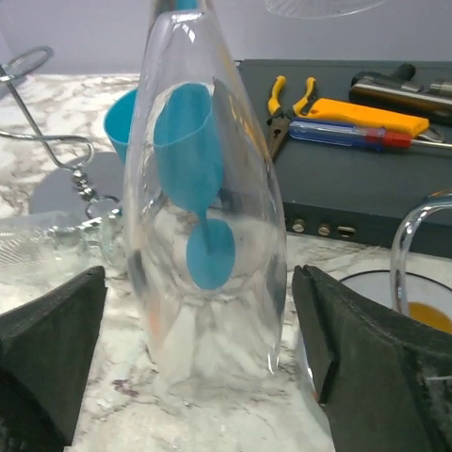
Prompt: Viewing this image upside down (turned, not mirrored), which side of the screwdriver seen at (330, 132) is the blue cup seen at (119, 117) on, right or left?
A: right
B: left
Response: A: right

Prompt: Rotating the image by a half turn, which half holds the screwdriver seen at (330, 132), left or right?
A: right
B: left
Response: B: left

